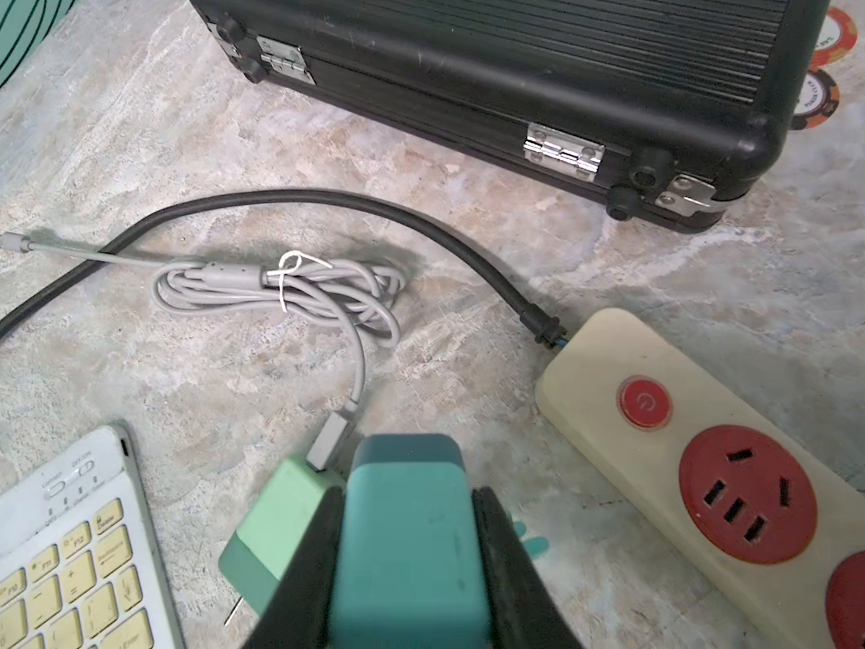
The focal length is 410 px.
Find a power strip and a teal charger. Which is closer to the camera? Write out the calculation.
Power strip: at (587, 358), depth ≈ 15.5 cm
Teal charger: at (402, 499), depth ≈ 7.7 cm
Comparison: 7.7 < 15.5
Closer to the camera: teal charger
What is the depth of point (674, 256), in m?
0.191
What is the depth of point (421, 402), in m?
0.185
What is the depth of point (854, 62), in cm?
21.3
